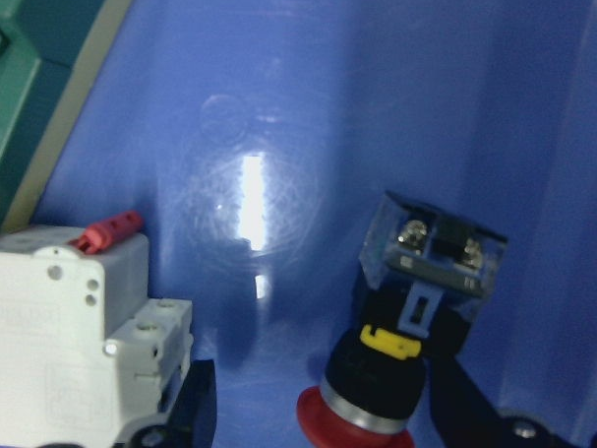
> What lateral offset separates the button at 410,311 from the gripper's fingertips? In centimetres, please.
2.1 centimetres to the right
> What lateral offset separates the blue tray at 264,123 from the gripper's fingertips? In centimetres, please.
1.9 centimetres to the left
